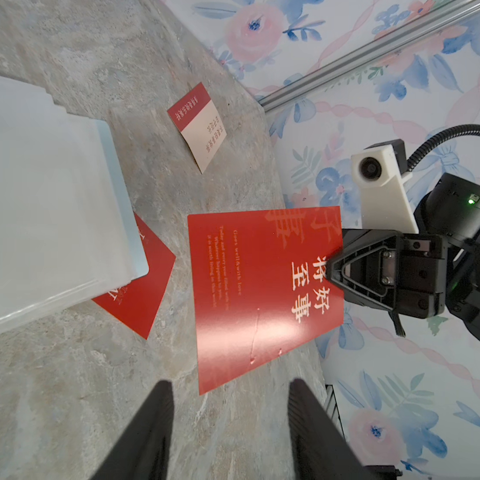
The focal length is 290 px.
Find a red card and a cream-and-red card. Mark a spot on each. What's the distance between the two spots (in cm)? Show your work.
Red card: pixel (268, 302), depth ~ 19.3 cm
Cream-and-red card: pixel (196, 118), depth ~ 43.9 cm
Offset in the image plane ~ 21.4 cm
Depth offset = 43.9 - 19.3 = 24.6 cm
Distance = sqrt(offset in the image plane**2 + depth offset**2) = sqrt(21.4**2 + 24.6**2) = 32.6 cm
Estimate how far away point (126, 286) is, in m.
0.261
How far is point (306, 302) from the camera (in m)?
0.216
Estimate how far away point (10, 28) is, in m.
0.224
